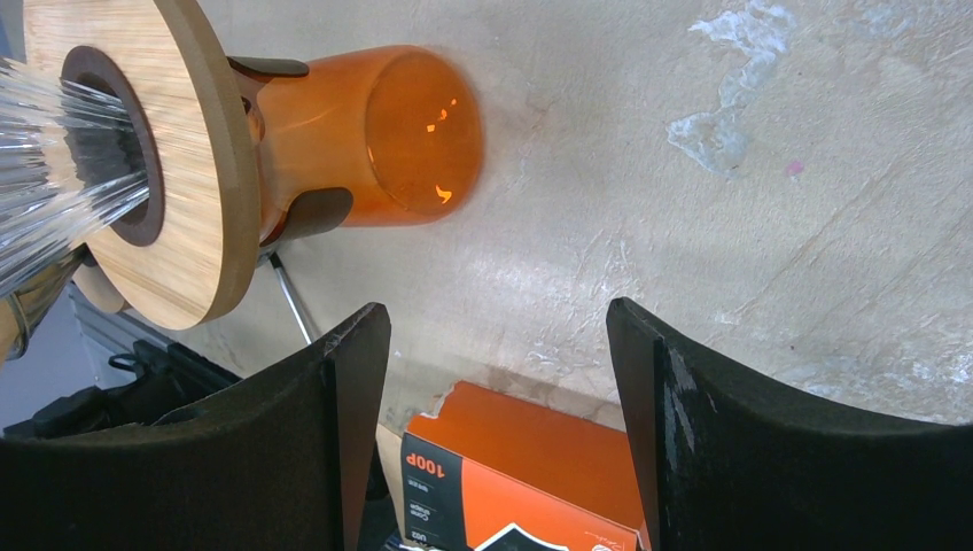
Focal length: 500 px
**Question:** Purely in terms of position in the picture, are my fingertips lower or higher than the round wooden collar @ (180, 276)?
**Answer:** lower

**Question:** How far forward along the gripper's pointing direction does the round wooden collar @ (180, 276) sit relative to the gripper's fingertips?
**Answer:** 1.0 inches

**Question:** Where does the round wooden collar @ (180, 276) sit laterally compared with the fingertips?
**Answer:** left 3.8 inches

